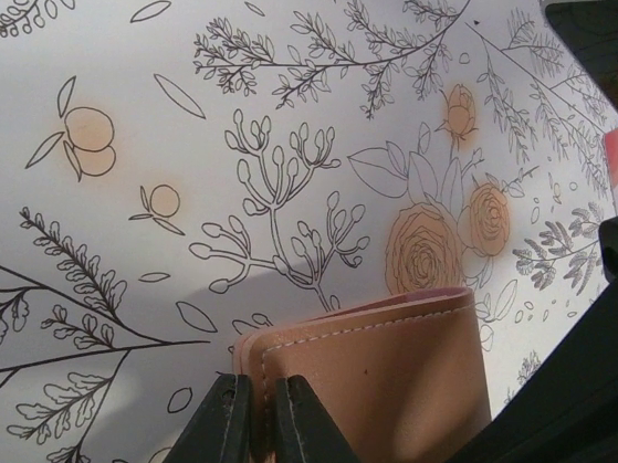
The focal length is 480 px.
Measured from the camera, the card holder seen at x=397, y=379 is eleven centimetres away.
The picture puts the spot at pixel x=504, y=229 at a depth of nineteen centimetres.
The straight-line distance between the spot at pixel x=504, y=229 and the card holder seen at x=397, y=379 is ten centimetres.
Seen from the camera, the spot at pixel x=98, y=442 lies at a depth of nine centimetres.
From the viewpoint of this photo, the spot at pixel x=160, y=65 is ten centimetres away.
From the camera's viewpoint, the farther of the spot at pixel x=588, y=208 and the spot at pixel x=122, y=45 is the spot at pixel x=588, y=208.
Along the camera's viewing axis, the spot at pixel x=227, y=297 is eleven centimetres out.
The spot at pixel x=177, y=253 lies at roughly ten centimetres from the camera.
